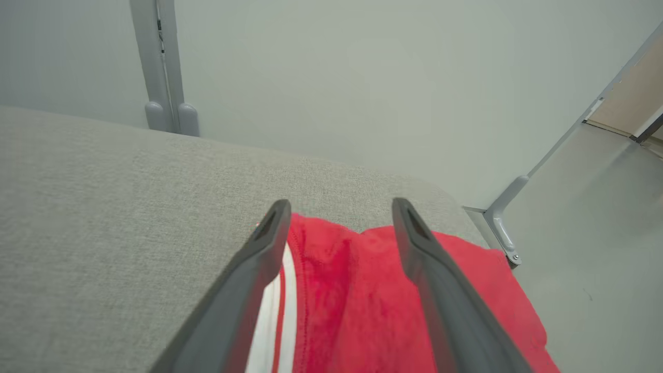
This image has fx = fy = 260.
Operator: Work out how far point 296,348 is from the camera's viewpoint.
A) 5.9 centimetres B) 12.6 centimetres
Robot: B
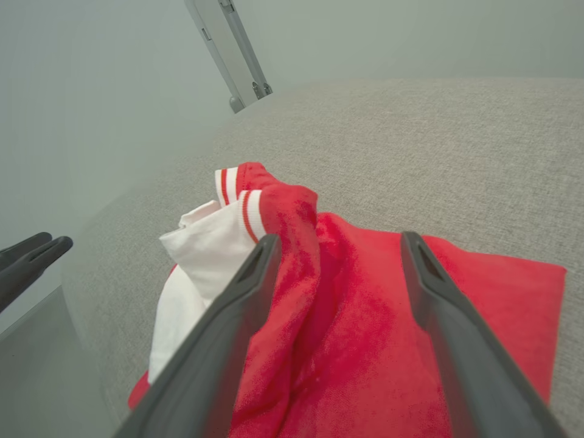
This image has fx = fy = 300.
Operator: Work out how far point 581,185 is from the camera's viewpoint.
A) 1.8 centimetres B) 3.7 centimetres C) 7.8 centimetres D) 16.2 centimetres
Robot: D
